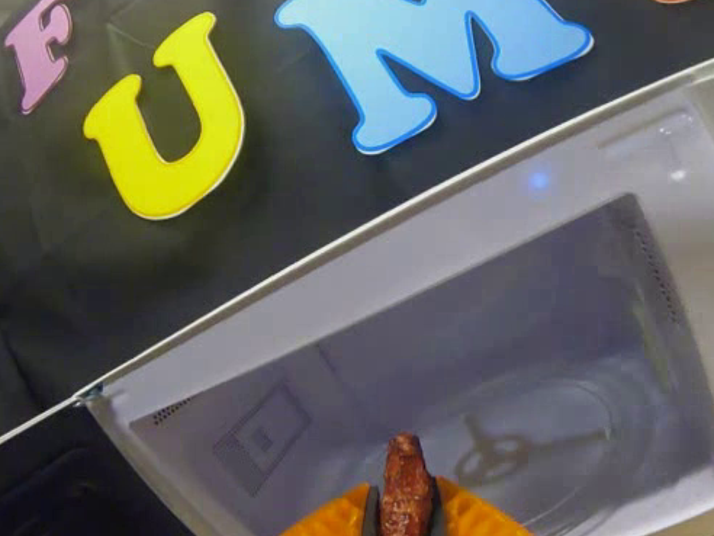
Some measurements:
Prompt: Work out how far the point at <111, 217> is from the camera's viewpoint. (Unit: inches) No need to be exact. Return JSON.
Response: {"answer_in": 27}

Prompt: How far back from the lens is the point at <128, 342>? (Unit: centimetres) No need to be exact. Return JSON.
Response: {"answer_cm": 70}

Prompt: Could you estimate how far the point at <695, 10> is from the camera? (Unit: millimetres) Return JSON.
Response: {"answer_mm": 402}

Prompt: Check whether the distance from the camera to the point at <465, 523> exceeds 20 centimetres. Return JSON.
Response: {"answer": false}

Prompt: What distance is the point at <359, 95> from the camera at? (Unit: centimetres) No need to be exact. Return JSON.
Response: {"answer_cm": 55}

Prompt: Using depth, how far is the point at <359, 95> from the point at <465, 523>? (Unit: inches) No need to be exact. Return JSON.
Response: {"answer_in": 22}

